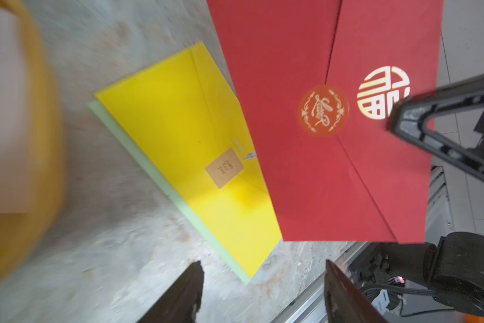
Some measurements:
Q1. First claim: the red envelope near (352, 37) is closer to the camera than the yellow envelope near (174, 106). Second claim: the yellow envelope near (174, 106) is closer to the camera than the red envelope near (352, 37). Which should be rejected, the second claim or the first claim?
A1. the second claim

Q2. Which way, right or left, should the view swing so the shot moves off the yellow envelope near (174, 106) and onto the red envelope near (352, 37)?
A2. right

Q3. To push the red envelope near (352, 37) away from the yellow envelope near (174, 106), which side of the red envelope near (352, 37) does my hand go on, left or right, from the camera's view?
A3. left

